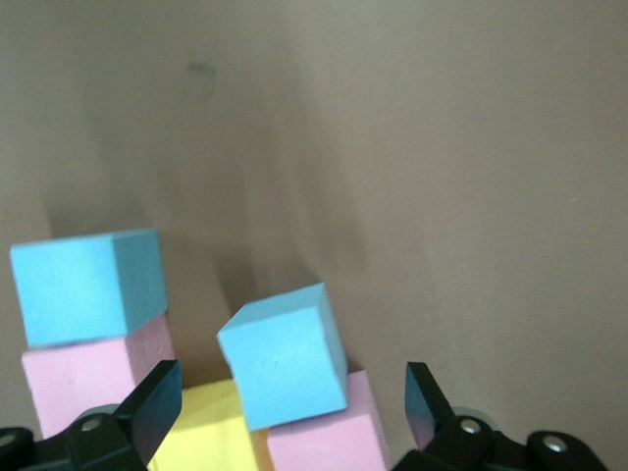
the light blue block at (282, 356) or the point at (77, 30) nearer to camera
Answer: the light blue block at (282, 356)
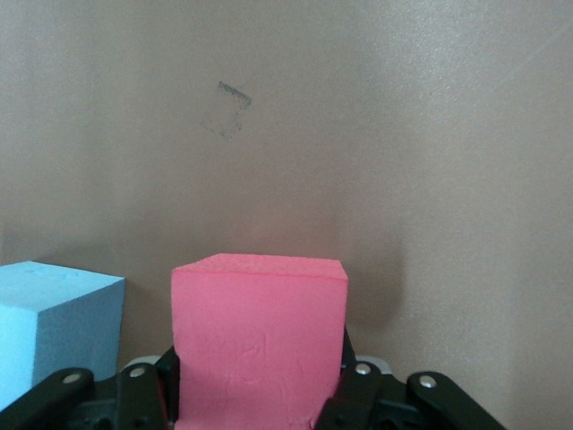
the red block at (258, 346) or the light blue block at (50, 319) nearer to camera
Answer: the red block
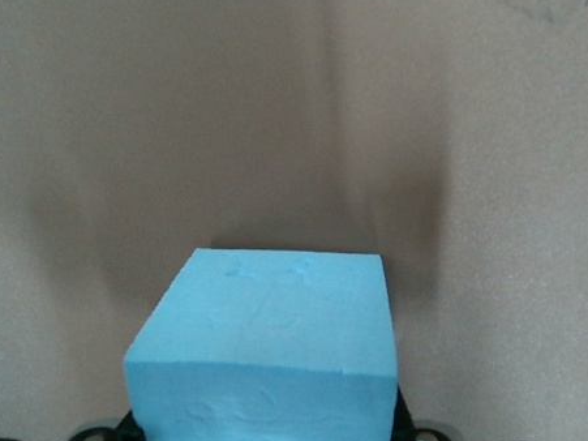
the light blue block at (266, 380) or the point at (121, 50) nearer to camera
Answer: the light blue block at (266, 380)
